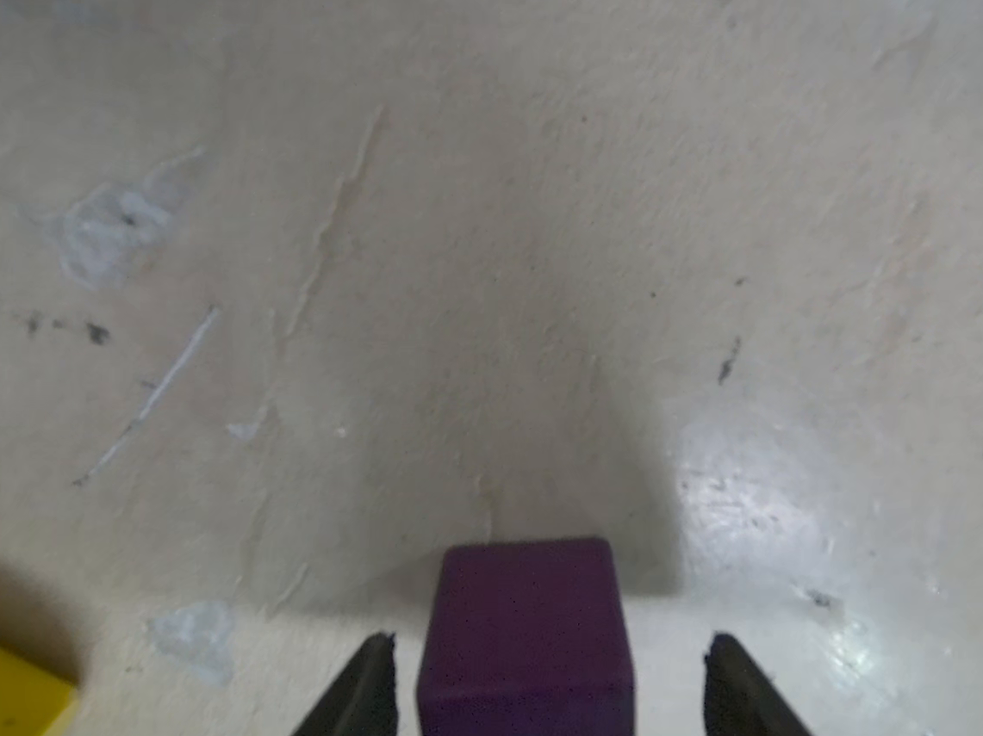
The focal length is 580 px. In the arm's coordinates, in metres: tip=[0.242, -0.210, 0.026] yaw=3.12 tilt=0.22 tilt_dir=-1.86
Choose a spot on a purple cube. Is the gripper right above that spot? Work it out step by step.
Purple cube: pixel (528, 691)
Where the gripper would land: (554, 659)
Error right in the image ≈ -0.004 m
Error up in the image ≈ 0.011 m (as if seen from straight overhead; perspective puts the point's pixel below the landing spot)
Image right, in the arm's axes = (cos(yaw), sin(yaw)) = (cos(3.12), sin(3.12)) = (-1.000, 0.022)
Image up, in the arm's axes = (-sin(yaw), cos(yaw)) = (-0.022, -1.000)
Move = error right × image right + error up × image up = -0.004 × (-1.000, 0.022) + 0.011 × (-0.022, -1.000) = (0.004, -0.011) m
Goal = tip + move = (0.242, -0.210) + (0.004, -0.011) = (0.246, -0.221) m
Distance to move = √(0.004² + (-0.011)²) = 0.012 m
Lined up (within 0.02 m)? 0.012 < 0.02, so yes
